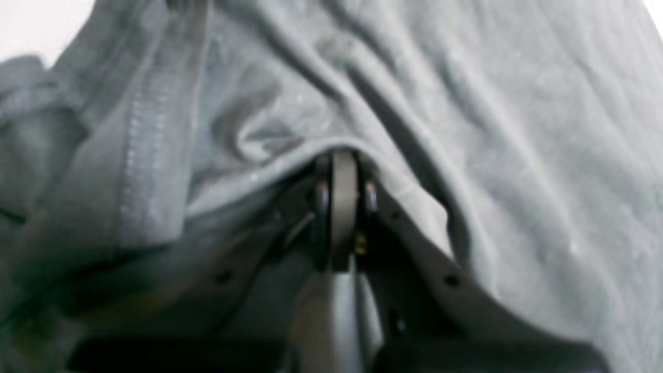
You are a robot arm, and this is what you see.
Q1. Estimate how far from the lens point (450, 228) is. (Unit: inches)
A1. It's 5.2 in away.

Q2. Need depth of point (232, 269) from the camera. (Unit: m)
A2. It's 0.066 m away.

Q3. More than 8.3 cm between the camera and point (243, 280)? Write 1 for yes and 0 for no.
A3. 0

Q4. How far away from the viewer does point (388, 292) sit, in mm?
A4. 82 mm or so.

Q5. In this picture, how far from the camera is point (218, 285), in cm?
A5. Roughly 6.1 cm.

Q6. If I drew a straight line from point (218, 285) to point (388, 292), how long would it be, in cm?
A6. About 4.7 cm.

